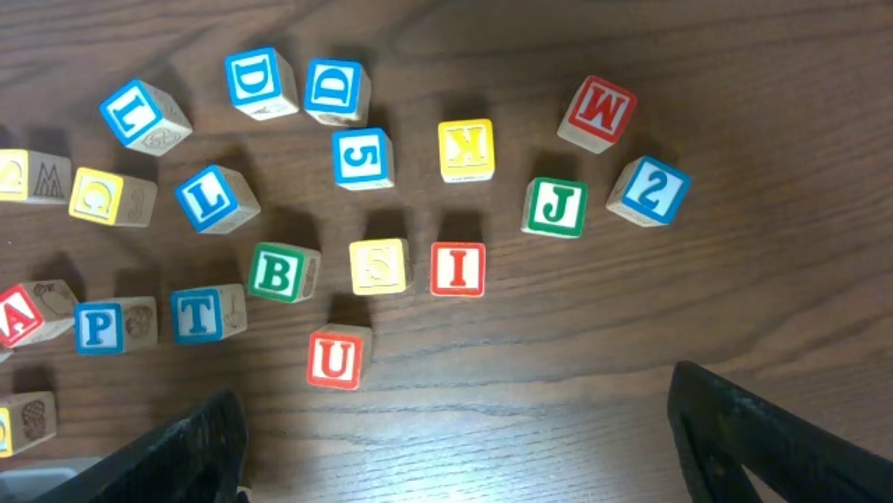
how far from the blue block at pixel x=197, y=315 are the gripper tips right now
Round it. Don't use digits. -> Twenty-two centimetres
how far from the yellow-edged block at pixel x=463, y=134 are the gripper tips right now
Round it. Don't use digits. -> Nineteen centimetres
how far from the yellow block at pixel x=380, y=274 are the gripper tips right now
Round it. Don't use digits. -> Seventeen centimetres
